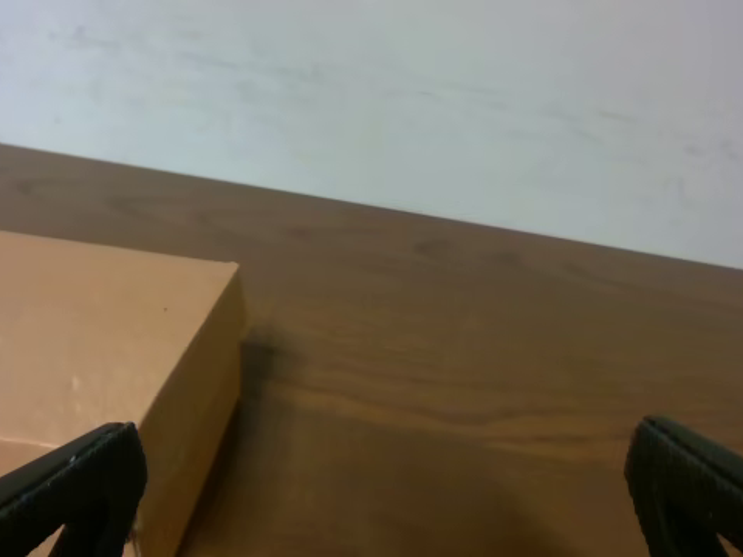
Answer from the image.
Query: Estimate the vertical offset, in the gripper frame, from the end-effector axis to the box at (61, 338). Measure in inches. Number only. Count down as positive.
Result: 1.3
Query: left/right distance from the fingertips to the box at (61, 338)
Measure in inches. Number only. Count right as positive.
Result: -5.1
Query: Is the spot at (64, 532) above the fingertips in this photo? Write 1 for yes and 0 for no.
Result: 0
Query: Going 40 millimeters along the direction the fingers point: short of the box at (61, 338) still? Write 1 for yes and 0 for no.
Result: 1
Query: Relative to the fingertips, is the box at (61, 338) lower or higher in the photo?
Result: higher
